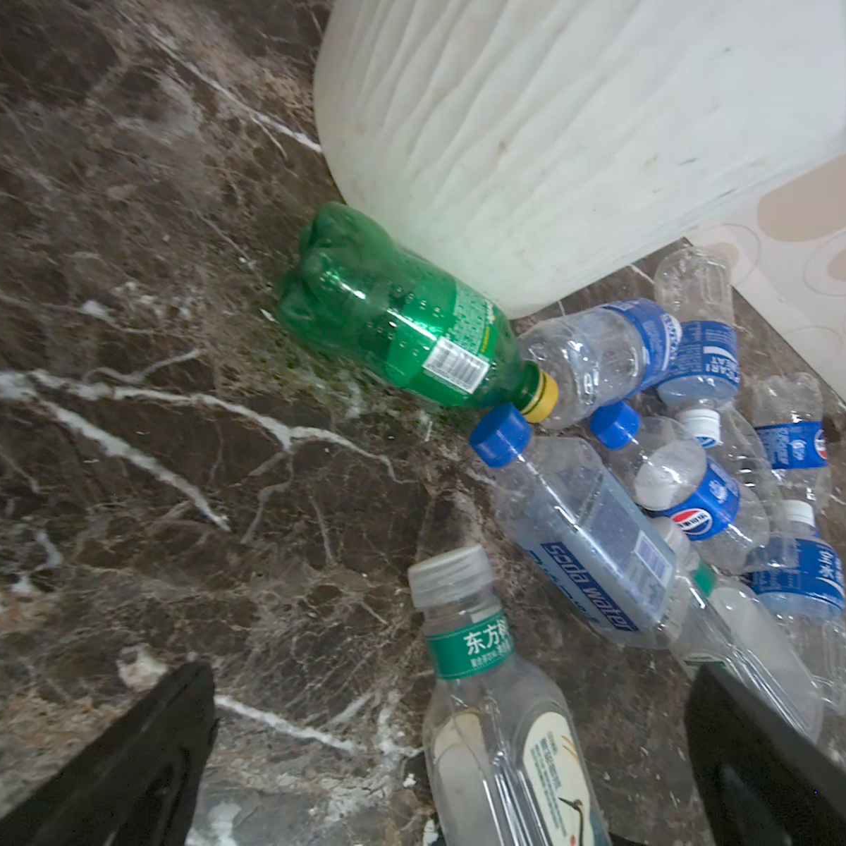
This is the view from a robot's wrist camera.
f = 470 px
**To pan the camera from the green bottle at [372, 304] toward the Pocari Sweat bottle at [603, 350], which way should it not turn, right or left?**
Left

**Trimming a strip off just one side edge, which side, left or right, would you crop to cut out the green bottle at [372, 304] but keep the Pocari Sweat bottle at [603, 350]?**
Left

